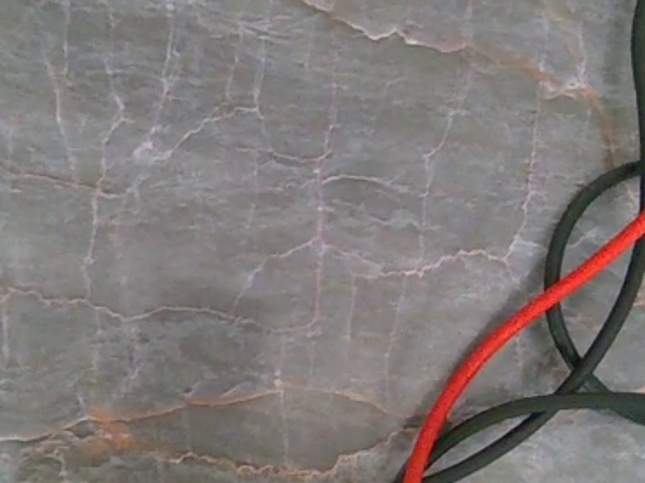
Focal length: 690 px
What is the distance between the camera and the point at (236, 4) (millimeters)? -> about 147 millimeters
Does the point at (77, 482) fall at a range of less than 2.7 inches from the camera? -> no
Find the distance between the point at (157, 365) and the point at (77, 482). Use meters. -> about 0.028 meters
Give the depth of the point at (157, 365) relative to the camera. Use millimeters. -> about 133 millimeters
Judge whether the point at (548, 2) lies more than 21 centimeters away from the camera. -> no
